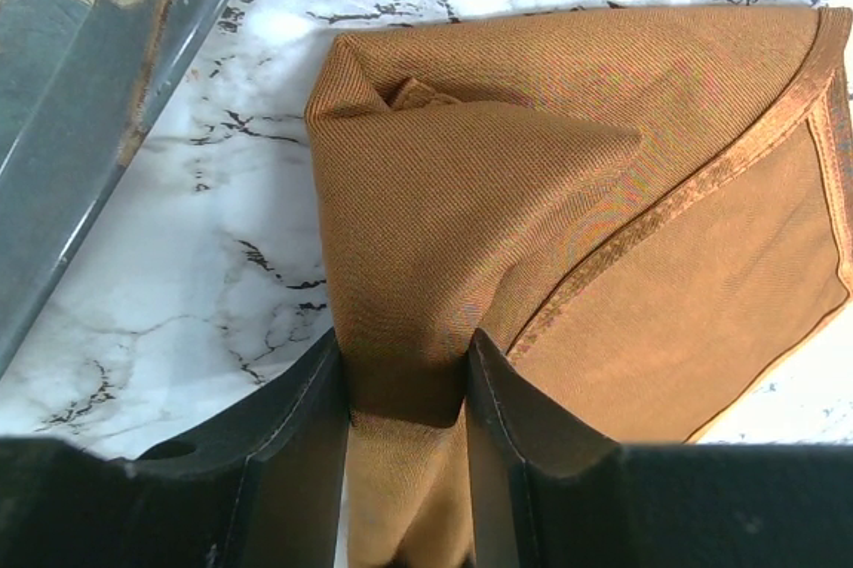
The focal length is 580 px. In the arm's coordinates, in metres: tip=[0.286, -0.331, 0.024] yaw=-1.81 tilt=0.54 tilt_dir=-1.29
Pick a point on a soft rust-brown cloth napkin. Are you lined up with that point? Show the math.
Soft rust-brown cloth napkin: at (660, 269)
Going straight down, the gripper lands at: (407, 342)
Error right in the picture ≈ 0.095 m
Error up in the picture ≈ -0.012 m (measured parallel to the ground, though from here the point appears above the landing spot)
Picture right, in the arm's axes = (cos(yaw), sin(yaw)) = (cos(-1.81), sin(-1.81)) = (-0.237, -0.972)
Picture up, in the arm's axes = (-sin(yaw), cos(yaw)) = (0.972, -0.237)
Move = error right × picture right + error up × picture up = 0.095 × (-0.237, -0.972) + (-0.012) × (0.972, -0.237) = (-0.034, -0.089) m
Target = tip + move = (0.286, -0.331) + (-0.034, -0.089) = (0.252, -0.420) m
Distance to move = √((-0.034)² + (-0.089)²) = 0.095 m
Lined up (within 0.02 m)? 0.095 ≥ 0.02, so no
